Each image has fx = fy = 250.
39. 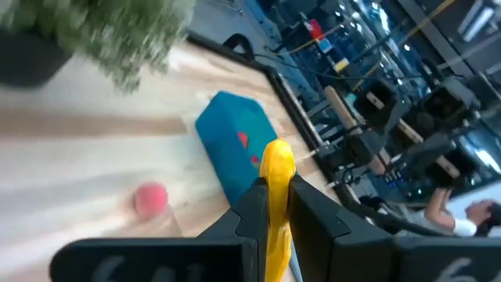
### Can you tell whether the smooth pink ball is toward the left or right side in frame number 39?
left

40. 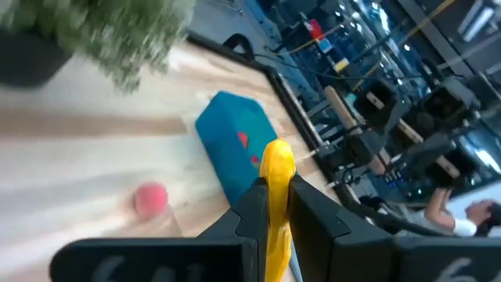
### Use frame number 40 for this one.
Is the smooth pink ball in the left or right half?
left

